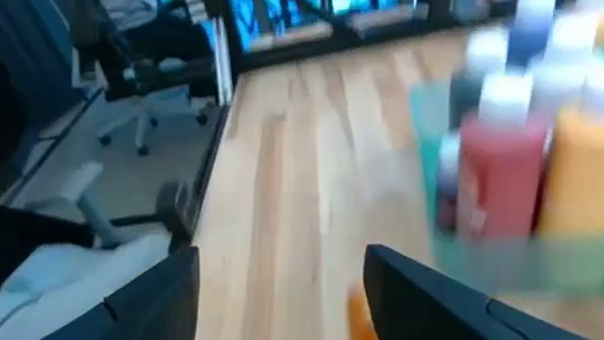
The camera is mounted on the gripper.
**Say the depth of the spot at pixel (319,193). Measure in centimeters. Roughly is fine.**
49 centimeters.

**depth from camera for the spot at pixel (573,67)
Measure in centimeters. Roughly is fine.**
33 centimeters.

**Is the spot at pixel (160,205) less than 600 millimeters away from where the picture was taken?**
Yes.

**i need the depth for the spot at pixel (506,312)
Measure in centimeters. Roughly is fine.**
7 centimeters.

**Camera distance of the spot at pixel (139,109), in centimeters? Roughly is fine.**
291 centimeters.

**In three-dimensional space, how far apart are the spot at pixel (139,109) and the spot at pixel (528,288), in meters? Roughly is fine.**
2.92 meters.

